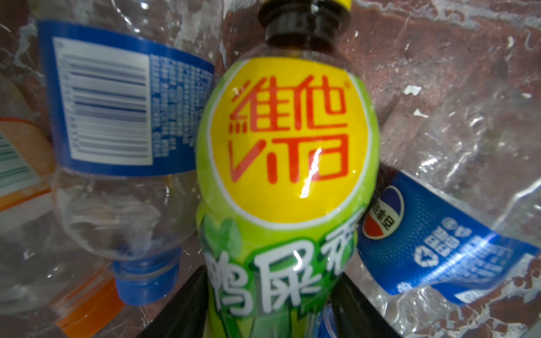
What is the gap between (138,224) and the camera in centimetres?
7.1

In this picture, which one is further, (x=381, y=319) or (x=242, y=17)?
(x=242, y=17)

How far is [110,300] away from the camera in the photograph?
0.122 m

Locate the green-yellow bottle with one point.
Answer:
(281, 164)

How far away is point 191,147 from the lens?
74 millimetres

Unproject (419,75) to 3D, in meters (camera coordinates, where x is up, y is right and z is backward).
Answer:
(0.046, 0.079, -0.099)

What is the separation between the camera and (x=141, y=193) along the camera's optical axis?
68mm

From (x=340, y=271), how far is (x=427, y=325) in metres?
0.128

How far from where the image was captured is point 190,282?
81 millimetres

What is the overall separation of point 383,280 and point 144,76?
113mm

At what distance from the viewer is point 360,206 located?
0.199ft

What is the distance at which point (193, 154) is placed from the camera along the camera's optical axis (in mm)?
76

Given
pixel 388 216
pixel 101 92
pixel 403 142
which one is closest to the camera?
pixel 101 92

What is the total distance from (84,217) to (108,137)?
0.031m

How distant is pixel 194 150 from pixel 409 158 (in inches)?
4.55

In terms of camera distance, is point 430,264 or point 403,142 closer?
point 430,264

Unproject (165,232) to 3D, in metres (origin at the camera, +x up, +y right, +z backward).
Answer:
(-0.024, -0.041, -0.075)

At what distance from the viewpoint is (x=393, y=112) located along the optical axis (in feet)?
0.343
